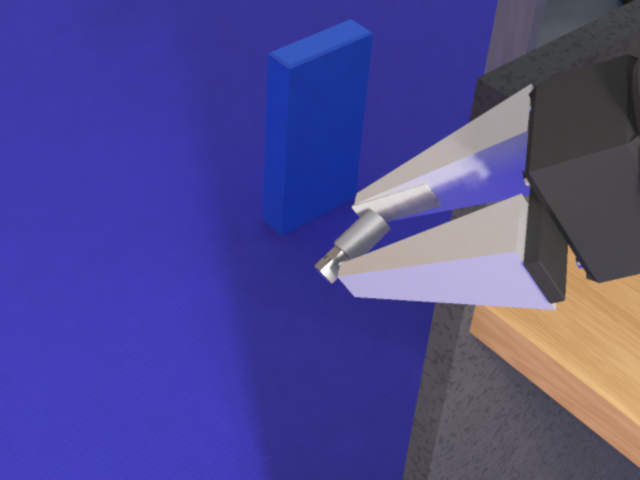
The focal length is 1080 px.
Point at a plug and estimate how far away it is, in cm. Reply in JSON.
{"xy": [353, 243], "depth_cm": 42.5}
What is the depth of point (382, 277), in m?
0.400
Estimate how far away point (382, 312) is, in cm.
172.3
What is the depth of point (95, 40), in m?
2.255
